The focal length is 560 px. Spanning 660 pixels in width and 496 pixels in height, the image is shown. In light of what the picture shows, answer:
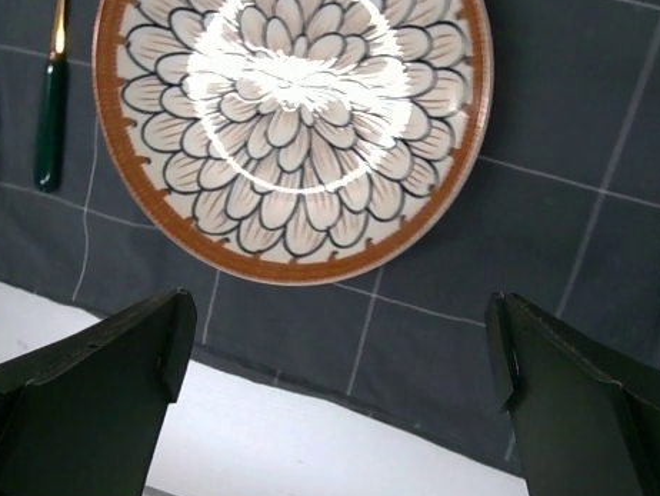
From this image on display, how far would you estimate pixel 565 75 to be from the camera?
0.266 m

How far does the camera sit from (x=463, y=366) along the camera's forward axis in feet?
1.029

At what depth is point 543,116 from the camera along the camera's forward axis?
0.273 m

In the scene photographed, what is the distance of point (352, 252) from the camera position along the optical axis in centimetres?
29.2

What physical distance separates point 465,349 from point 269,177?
14.5 centimetres

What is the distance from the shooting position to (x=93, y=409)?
104 mm

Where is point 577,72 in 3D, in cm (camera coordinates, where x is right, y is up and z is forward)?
(12.1, 8.6, 26.4)

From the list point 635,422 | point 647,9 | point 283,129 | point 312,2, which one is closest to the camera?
point 635,422

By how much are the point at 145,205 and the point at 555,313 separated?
0.228m

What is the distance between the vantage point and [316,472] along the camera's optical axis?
1.217 ft

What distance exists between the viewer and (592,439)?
0.087m

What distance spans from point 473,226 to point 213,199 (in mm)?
145

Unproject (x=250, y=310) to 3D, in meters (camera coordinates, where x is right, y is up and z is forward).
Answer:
(-0.047, -0.037, 0.340)

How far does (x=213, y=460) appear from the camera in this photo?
15.44 inches

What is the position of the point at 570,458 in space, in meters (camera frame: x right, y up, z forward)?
(0.042, -0.036, 0.095)

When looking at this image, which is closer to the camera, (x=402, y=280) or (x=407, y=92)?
(x=407, y=92)

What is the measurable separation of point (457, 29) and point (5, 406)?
0.778ft

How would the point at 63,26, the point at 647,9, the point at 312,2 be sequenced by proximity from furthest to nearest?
the point at 63,26, the point at 312,2, the point at 647,9

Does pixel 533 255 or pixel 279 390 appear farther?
pixel 279 390

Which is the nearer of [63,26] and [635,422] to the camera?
[635,422]

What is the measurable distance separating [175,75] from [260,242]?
0.105 m

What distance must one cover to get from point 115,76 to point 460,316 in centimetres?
22.7

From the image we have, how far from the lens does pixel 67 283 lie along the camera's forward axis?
1.247 feet
